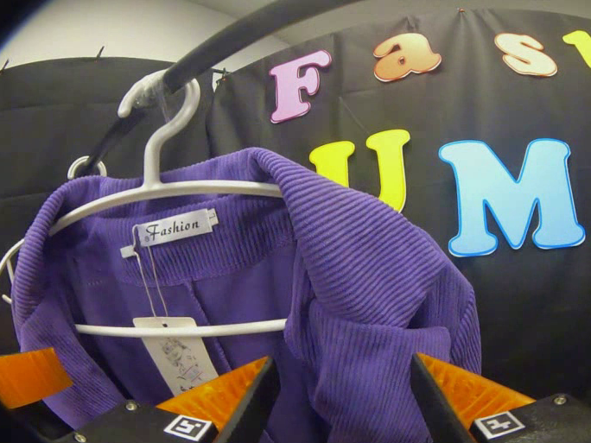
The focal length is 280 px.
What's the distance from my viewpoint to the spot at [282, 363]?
Around 169 millimeters.
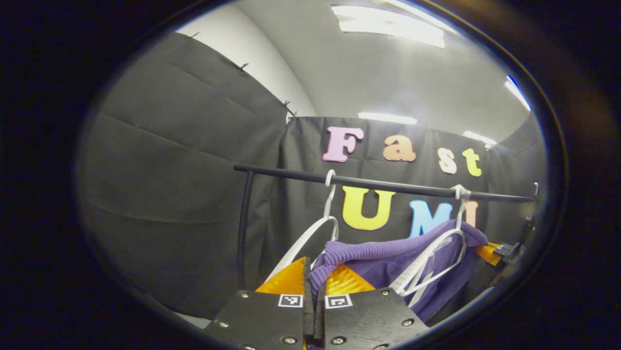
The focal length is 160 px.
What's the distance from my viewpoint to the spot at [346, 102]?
Around 2382 millimeters.
